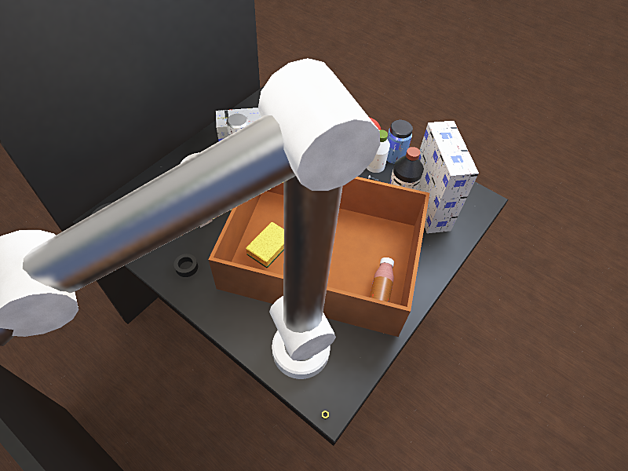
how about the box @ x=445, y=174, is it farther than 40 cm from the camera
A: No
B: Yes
B

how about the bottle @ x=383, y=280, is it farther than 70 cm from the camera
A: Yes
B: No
A

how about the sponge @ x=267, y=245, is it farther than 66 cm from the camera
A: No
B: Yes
B

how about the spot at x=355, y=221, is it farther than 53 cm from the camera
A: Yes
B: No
A

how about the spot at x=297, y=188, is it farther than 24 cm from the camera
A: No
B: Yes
B

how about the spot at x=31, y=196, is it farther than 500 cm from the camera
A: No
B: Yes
A

